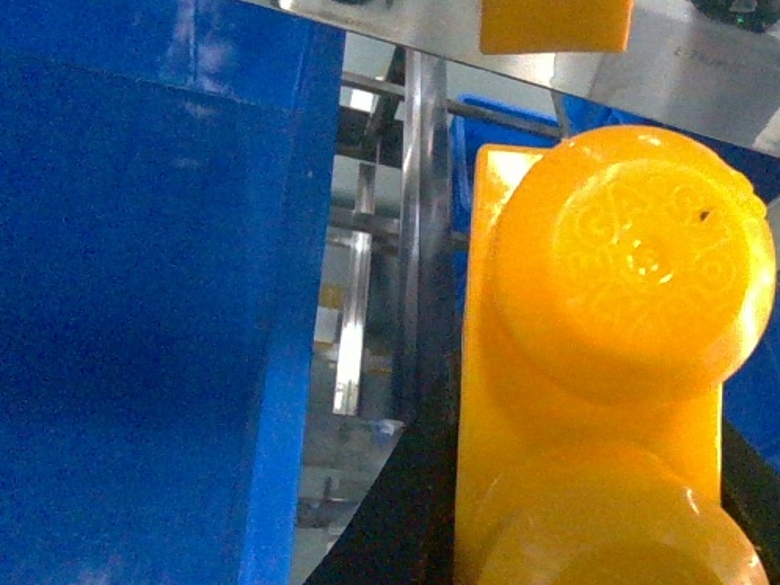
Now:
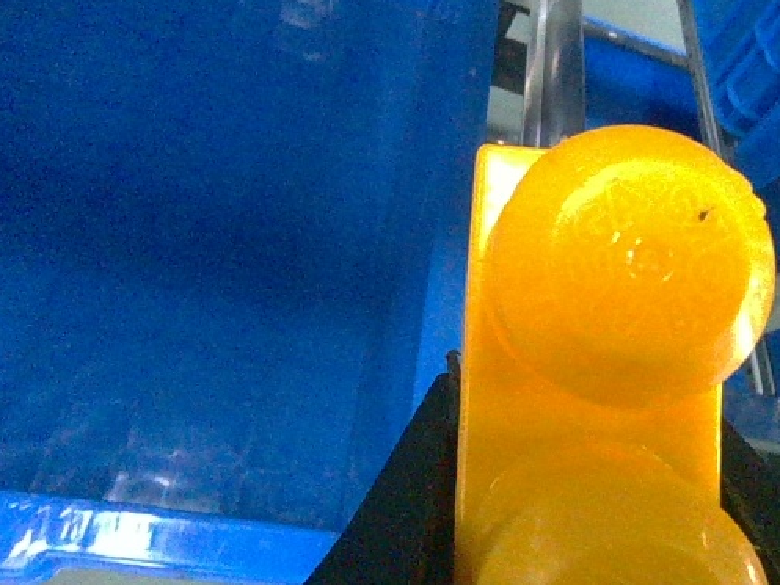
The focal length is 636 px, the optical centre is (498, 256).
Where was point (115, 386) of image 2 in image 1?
out of view
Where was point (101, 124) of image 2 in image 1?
out of view
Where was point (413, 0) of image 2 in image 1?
[278, 99]
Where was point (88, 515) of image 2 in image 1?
out of view
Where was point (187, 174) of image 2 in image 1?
[38, 294]
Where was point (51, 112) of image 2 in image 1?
out of view
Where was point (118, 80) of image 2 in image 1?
out of view
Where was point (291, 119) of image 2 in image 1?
[153, 227]
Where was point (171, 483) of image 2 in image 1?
out of view
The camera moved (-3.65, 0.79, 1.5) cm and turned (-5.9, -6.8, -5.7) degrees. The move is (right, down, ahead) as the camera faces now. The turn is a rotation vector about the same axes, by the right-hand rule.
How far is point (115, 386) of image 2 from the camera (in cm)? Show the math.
Match in image 1: out of view, so can't triangulate
Estimated depth ≈ 33.8 cm
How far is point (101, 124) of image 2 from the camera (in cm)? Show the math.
Match in image 1: out of view, so can't triangulate
Estimated depth ≈ 41.0 cm
